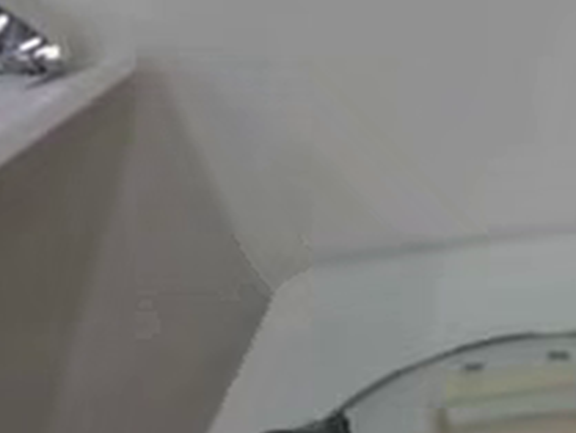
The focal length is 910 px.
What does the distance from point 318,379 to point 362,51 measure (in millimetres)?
255

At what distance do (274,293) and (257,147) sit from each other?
134 mm

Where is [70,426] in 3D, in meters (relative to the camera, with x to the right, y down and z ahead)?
(-0.198, 0.197, 0.922)

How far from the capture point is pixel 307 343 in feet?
2.189

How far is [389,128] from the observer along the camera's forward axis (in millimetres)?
724

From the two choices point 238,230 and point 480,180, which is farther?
point 238,230

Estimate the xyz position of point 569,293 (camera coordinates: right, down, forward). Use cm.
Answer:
(19.9, 5.5, 62.3)

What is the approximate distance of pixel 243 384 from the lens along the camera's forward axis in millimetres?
638

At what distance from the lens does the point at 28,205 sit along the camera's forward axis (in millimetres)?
833

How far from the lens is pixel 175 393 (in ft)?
2.881

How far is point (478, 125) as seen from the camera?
70.4 centimetres

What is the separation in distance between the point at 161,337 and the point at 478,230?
1.005ft

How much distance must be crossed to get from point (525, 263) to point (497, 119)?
115mm

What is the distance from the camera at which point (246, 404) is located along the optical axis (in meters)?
0.615

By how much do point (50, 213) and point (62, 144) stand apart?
0.066 metres

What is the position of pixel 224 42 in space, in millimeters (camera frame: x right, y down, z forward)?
(-45, -135, 731)

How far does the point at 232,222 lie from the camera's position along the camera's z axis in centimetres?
79.3

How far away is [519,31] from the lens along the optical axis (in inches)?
26.24

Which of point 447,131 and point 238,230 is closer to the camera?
point 447,131

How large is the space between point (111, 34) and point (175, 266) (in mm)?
202
